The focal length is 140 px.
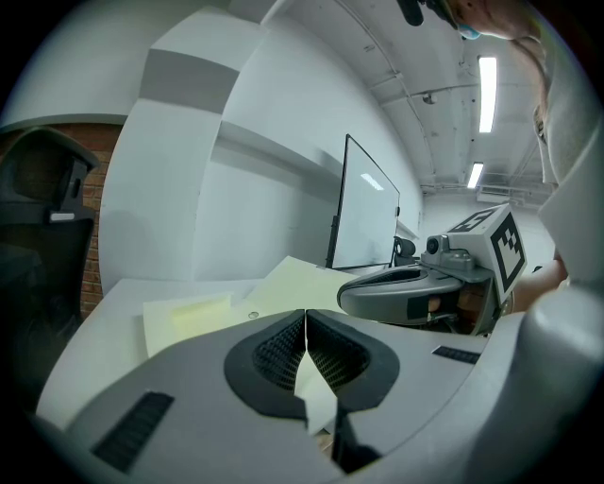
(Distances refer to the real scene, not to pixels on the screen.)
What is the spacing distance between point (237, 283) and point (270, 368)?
0.592 meters

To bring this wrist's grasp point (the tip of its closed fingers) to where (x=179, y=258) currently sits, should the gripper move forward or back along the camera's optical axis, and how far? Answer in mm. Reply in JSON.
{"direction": "forward", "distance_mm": 333}

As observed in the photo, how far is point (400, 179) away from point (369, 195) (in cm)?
169.1

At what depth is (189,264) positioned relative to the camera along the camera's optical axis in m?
0.468

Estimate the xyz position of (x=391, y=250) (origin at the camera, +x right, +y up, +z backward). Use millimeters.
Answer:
(1017, -116, -1471)

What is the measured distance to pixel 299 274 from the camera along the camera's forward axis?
0.496 metres

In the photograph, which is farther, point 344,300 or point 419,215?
point 419,215

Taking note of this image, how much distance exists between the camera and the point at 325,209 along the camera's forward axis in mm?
1143

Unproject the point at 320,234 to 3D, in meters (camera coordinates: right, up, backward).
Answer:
(0.148, 0.040, -1.146)

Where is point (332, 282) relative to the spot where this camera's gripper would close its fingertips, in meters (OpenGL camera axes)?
(0.089, -0.081, -0.327)

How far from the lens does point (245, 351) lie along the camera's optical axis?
2.13 inches

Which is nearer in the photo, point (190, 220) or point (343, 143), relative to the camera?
point (190, 220)

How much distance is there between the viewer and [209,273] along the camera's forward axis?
66.7cm

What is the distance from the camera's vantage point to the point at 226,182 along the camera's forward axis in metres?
0.671

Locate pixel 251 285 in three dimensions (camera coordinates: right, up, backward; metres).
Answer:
(-0.222, -0.198, -0.588)

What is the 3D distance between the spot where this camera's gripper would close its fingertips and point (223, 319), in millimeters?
337

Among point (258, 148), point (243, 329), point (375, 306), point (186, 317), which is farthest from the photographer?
point (258, 148)

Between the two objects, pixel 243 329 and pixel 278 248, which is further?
pixel 278 248

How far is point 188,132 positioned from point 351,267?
115.0cm

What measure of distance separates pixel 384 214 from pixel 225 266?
1.372 meters

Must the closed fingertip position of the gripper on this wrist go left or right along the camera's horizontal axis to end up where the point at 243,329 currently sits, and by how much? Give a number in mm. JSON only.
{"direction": "left", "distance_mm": 43}

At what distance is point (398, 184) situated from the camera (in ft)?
6.493

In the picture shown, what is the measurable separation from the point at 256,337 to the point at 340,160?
1.175m

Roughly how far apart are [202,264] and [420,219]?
17.015 ft

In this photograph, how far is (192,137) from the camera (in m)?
0.400

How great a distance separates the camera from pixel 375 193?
3.510ft

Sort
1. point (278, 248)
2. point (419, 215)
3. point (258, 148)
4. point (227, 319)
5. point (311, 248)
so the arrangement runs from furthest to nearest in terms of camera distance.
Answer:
point (419, 215) > point (311, 248) > point (278, 248) > point (258, 148) > point (227, 319)
